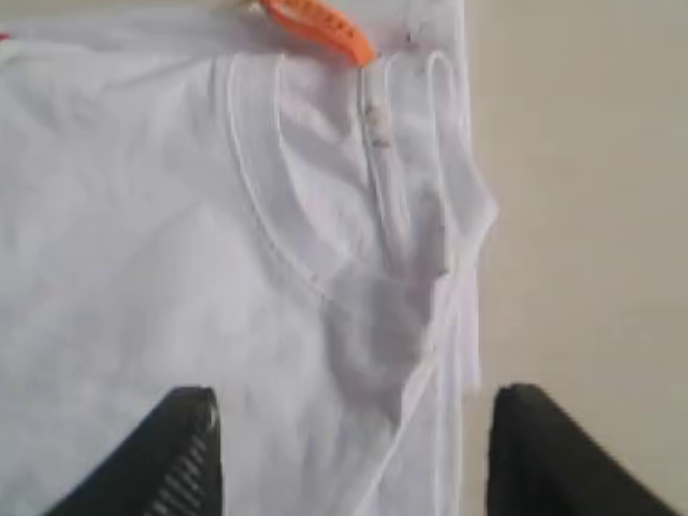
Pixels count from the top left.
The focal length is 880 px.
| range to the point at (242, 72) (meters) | 0.369 |
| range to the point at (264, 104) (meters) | 0.365 |
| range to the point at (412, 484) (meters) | 0.333 |
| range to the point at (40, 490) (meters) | 0.356 |
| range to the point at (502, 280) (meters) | 0.337 |
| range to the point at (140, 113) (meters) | 0.373 |
